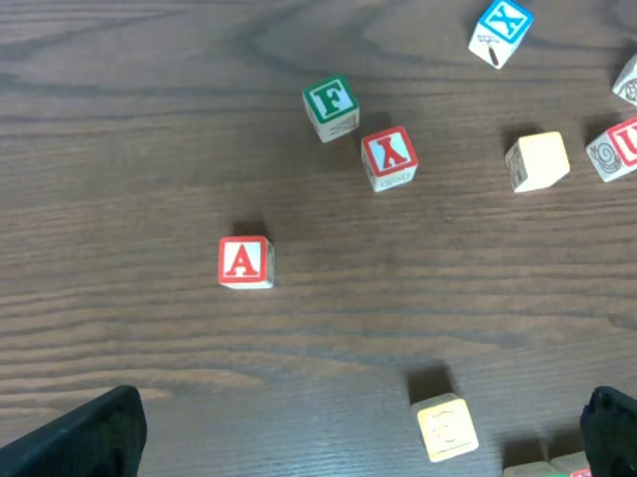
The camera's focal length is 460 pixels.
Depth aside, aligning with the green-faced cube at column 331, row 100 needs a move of 0.8 inches left and 1.2 inches up.
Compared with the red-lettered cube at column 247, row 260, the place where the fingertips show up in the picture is lower.
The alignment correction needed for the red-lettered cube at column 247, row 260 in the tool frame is 2.8 inches left and 2.3 inches down.
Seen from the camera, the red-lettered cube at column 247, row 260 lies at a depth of 11.3 inches.
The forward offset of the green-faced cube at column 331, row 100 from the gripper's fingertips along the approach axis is 9.9 inches.
